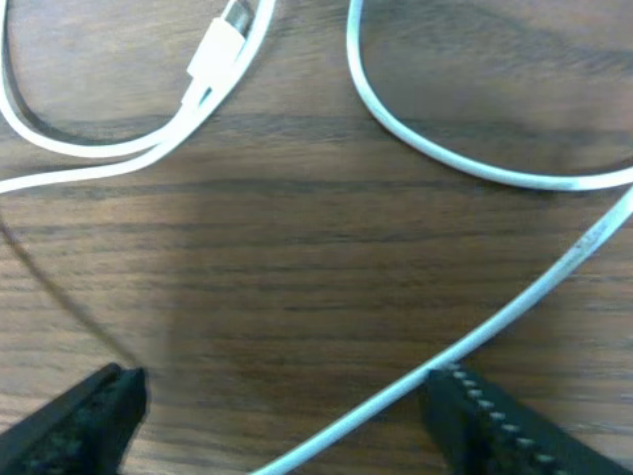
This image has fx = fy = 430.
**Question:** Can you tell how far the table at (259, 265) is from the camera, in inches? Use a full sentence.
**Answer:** From the lens, the table at (259, 265) is about 4.5 in away.

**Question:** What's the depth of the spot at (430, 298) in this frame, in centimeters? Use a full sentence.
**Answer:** In this image, the depth of the spot at (430, 298) is roughly 10.5 cm.

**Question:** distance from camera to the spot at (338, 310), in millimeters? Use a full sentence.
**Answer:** The spot at (338, 310) has a depth from the camera of 109 mm.

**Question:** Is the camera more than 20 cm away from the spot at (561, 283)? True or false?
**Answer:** False.

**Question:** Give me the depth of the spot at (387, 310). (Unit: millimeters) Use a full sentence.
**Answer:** Relative to the camera, the spot at (387, 310) sits at a depth of 107 mm.

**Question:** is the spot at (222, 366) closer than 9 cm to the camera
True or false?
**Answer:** False.

